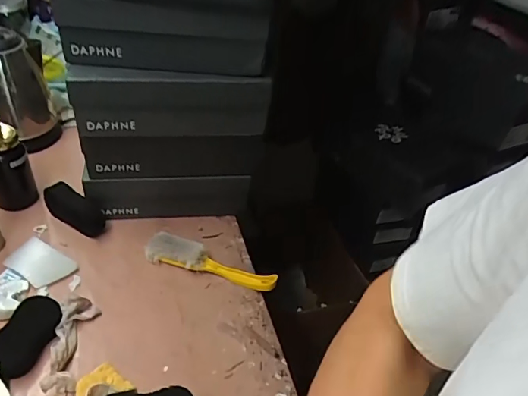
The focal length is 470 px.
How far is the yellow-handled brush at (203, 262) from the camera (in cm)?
80.3
